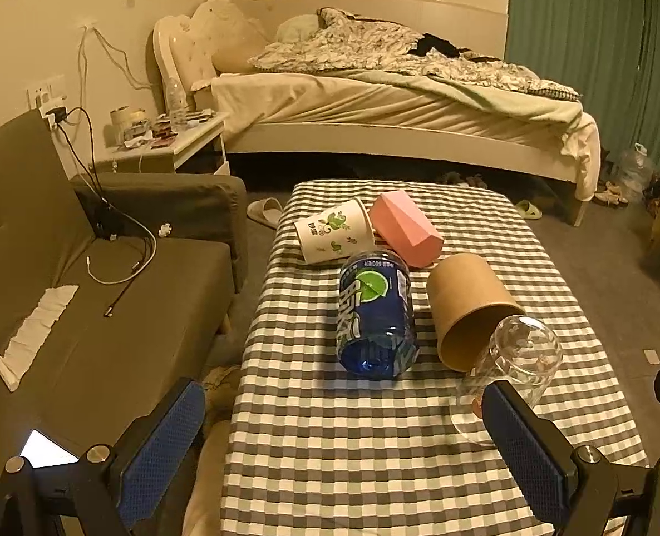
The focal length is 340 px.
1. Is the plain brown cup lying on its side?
Yes, it is on its side.
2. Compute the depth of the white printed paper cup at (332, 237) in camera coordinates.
37.7cm.
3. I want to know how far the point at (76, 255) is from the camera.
76.0cm.
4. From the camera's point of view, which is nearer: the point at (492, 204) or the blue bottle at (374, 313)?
The blue bottle at (374, 313).
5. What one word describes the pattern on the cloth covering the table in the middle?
Checkered
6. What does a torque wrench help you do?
It helps you tighten a bolt or nut to a set amount of turning force.
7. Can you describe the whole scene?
A table with a cloth over it stands in a bedroom, holding a few cups, a bottle with a blue label, a clear container and a pink object. A dark sofa with cables on it is to the left, and an unmade bed is at the back. Two dark gripper jaws with blue pads reach in from the bottom of the view.
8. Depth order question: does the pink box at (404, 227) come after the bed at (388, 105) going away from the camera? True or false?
False.
